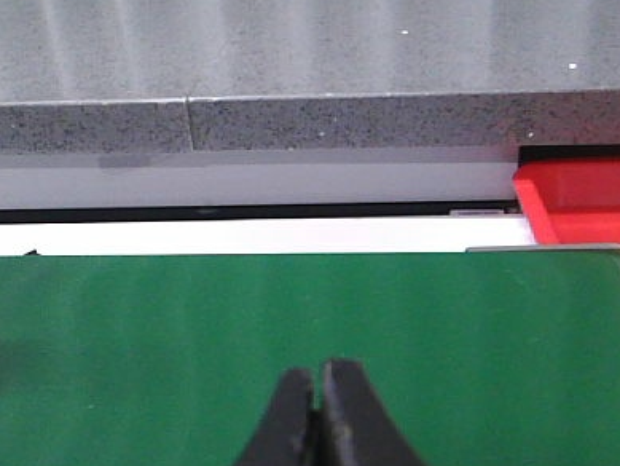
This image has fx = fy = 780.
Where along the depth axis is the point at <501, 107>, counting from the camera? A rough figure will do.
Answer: Its depth is about 49 cm.
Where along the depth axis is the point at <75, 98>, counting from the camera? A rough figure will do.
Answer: Its depth is about 53 cm.
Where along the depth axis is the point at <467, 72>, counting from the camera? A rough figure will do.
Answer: Its depth is about 53 cm.
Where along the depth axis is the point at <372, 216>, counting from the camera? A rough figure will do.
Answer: Its depth is about 56 cm.
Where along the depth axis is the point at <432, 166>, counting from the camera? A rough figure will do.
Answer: Its depth is about 54 cm.
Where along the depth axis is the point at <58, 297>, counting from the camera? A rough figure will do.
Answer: Its depth is about 36 cm.
